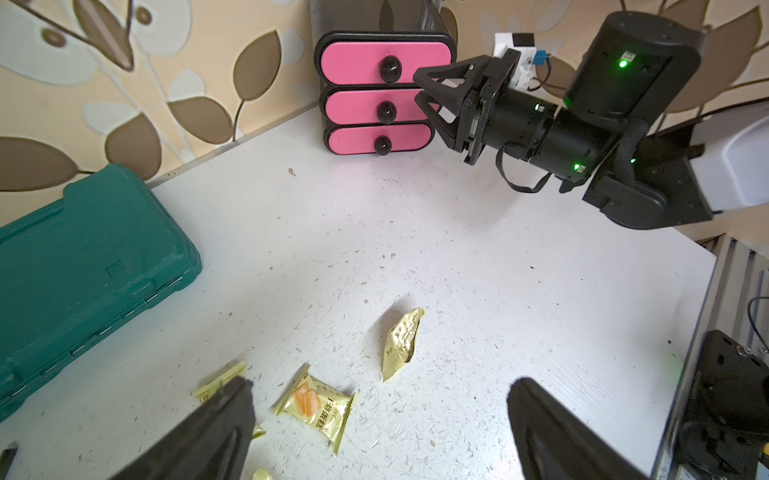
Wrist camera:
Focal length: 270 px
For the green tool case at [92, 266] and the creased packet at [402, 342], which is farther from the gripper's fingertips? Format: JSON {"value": "green tool case"}
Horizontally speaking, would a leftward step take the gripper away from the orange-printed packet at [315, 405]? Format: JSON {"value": false}
